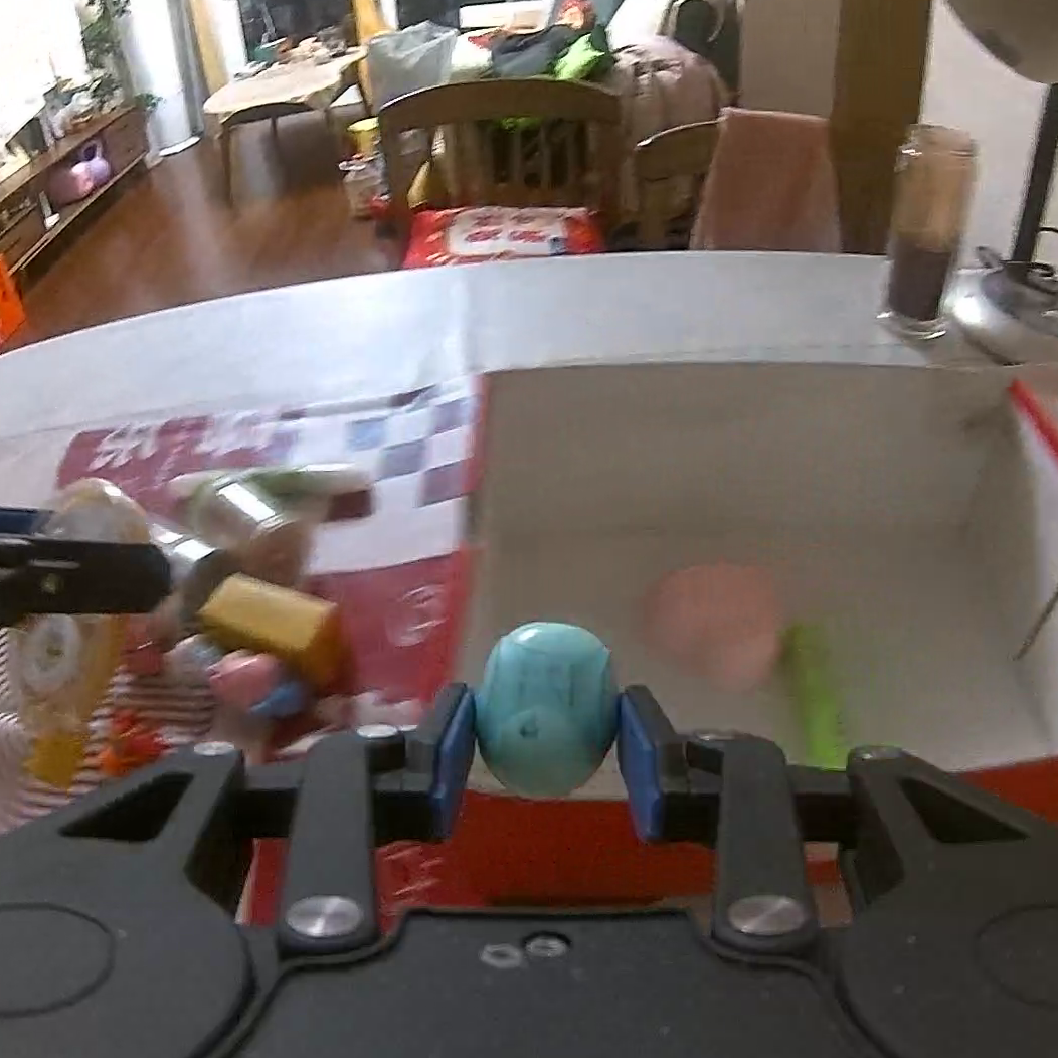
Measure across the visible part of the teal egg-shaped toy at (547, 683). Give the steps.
Real size: about 3.2 cm
Endpoints: (547, 622), (547, 797)
Apparent size = 797 - 622 = 175 px
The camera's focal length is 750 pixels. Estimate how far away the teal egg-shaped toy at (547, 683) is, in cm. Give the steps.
Depth = focal length * real size / apparent size = 750 * 3.2 / 175 = 13.7 cm
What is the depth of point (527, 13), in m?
3.475
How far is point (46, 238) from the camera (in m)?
2.647
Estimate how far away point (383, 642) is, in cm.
37.6
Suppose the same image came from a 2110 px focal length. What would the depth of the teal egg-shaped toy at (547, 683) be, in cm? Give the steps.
Depth = focal length * real size / apparent size = 2110 * 3.2 / 175 = 38.6 cm
